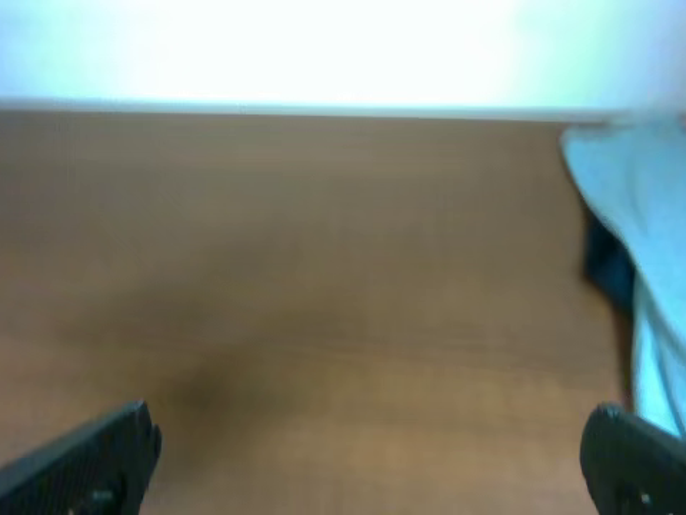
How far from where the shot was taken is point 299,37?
0.627 m

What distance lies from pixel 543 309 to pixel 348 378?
0.199m

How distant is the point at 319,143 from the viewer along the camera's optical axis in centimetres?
66.7

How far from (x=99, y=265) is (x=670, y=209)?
61.9 centimetres

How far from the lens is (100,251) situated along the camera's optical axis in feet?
1.791

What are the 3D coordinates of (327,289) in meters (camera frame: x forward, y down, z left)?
(0.476, 0.033, 0.015)

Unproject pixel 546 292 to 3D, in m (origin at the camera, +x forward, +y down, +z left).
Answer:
(0.450, 0.035, -0.203)

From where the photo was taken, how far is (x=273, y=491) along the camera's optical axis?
13.52 inches

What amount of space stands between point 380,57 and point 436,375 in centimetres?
44.2

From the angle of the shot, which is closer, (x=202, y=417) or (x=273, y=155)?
(x=202, y=417)

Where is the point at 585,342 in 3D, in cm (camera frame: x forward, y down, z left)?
(40.6, 7.7, -21.9)

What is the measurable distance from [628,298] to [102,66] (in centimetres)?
75.2

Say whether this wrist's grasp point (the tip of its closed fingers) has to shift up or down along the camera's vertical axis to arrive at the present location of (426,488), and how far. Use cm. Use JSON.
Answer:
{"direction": "down", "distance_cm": 13.4}

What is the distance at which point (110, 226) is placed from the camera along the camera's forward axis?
1.881 ft

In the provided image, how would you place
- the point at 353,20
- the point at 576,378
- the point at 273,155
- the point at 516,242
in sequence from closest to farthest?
the point at 576,378 → the point at 516,242 → the point at 353,20 → the point at 273,155

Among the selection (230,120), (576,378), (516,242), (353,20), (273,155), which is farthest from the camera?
(230,120)

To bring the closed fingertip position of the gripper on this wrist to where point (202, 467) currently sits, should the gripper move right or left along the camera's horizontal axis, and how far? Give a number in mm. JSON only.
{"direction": "left", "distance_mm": 113}

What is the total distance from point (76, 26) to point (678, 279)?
79.9cm

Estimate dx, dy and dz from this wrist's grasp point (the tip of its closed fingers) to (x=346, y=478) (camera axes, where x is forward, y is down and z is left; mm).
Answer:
(250, 130, 2)

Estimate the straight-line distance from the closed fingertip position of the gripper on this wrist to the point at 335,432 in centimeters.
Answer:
29.5

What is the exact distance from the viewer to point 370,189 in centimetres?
58.7

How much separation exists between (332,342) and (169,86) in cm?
50.2

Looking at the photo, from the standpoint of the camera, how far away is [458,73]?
0.628 m

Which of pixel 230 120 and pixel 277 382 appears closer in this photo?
pixel 277 382

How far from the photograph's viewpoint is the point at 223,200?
23.36 inches

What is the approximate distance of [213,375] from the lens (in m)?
0.416
